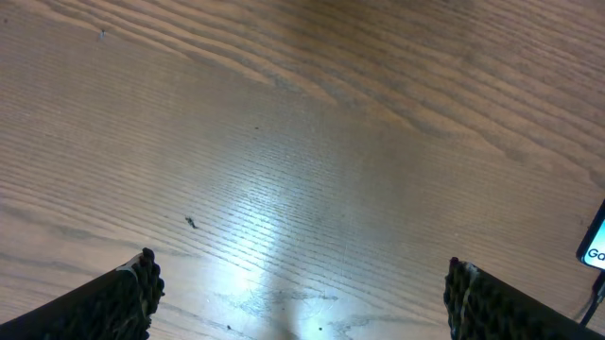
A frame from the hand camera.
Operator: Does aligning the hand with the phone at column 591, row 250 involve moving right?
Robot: Yep.
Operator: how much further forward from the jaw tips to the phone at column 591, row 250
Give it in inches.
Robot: About 6.1 inches.
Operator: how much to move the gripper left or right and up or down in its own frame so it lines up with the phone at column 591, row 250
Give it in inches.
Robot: Right 10.7 inches; down 4.9 inches.
